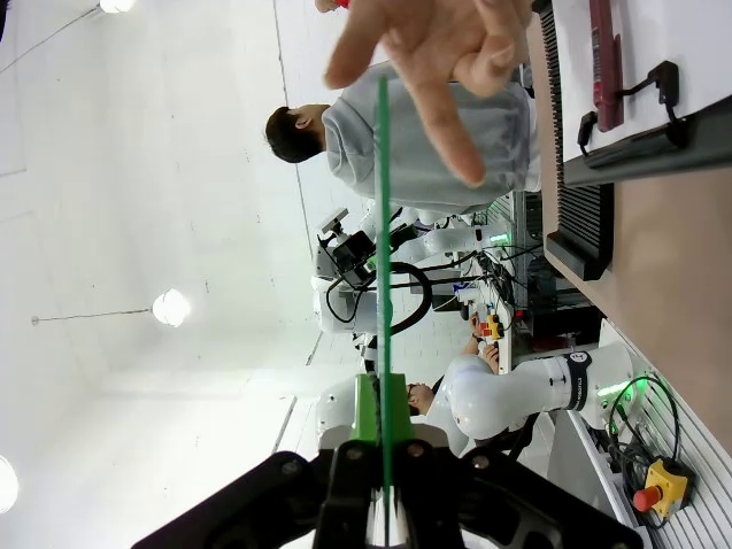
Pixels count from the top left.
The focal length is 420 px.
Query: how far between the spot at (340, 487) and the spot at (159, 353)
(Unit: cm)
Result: 586.5 cm
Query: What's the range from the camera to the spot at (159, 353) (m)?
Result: 5.119 m
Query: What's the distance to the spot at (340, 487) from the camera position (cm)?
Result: 8.7 cm
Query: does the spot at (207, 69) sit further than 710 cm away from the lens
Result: no
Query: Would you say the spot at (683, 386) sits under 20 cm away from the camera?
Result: no
